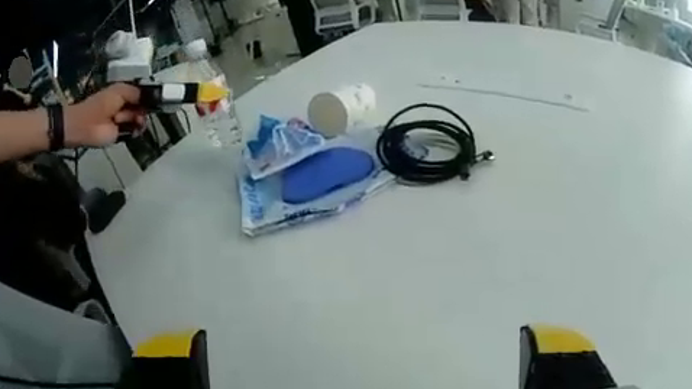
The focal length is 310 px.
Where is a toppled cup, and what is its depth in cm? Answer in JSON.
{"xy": [340, 109], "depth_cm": 37.7}
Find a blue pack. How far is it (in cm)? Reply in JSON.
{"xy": [307, 178], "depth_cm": 34.0}
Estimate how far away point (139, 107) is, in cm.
31.3
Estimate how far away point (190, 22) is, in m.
4.273
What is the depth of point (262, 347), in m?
0.210
